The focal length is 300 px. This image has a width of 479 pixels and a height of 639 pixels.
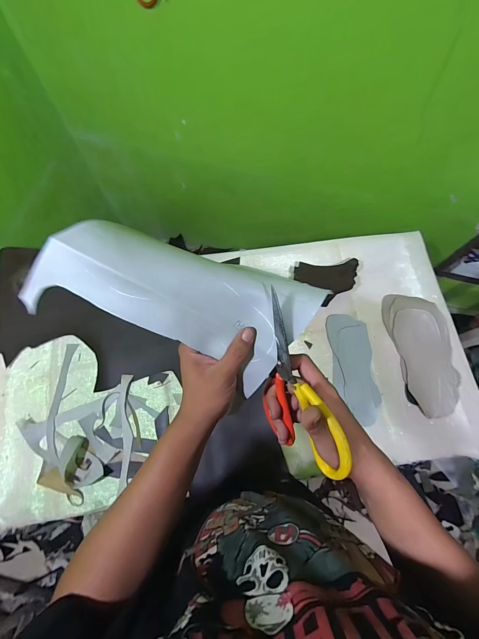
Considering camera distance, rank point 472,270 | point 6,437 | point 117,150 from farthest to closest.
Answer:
point 472,270, point 117,150, point 6,437

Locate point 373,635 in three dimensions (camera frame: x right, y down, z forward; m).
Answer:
(0.093, 0.219, 0.210)

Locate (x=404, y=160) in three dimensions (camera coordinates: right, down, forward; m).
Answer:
(0.520, -0.502, 0.954)

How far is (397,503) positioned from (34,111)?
1.298 metres

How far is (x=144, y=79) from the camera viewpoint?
0.849 metres

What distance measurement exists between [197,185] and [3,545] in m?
1.662

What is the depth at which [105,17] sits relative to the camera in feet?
2.373

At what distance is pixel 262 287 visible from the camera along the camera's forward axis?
0.334 meters

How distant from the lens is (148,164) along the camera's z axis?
1.196 metres

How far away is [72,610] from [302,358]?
32.0 centimetres

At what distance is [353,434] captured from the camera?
0.316 metres

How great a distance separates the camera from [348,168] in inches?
41.14

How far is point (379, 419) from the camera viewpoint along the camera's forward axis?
726 millimetres

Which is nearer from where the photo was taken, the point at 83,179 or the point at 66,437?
the point at 66,437

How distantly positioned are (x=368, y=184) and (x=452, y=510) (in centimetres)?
134.4

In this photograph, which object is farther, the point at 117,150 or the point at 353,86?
the point at 117,150

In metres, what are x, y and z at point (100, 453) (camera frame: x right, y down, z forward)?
(-0.315, 0.305, 0.687)

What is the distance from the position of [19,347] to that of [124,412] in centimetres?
30.5

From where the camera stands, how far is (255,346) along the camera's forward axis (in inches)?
13.46

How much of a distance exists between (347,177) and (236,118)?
0.434 metres

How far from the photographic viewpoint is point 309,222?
4.340 feet

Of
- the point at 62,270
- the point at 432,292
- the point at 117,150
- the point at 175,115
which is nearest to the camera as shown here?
the point at 62,270
